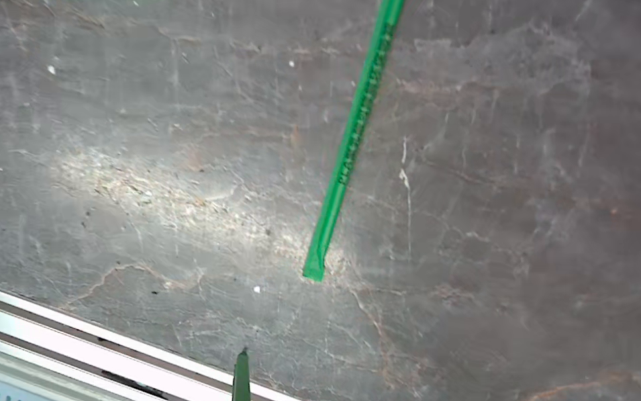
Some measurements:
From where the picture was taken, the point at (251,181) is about 30.2cm away.
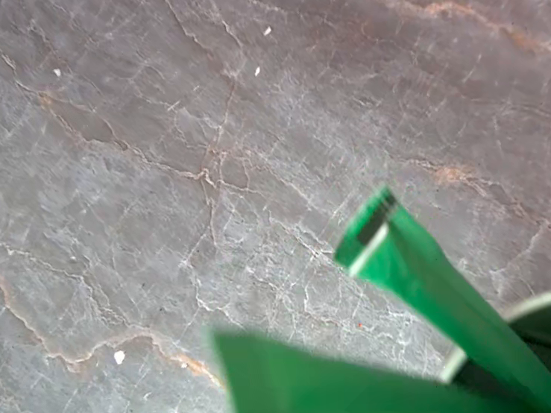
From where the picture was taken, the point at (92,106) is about 37.5cm away.
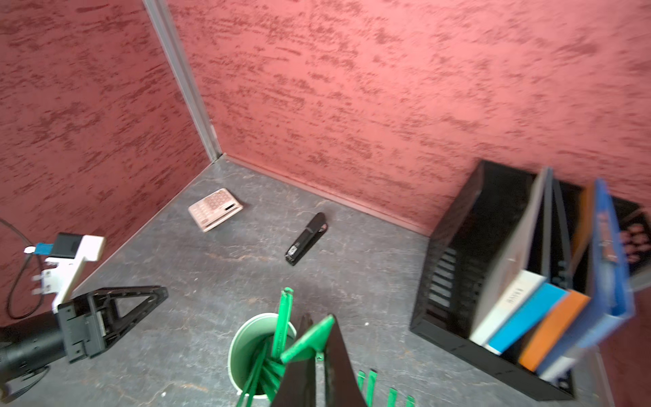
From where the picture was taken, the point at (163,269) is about 58.7cm away.
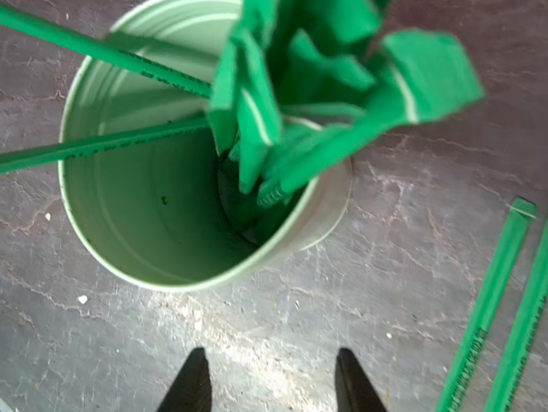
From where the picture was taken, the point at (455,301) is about 24.4cm away.
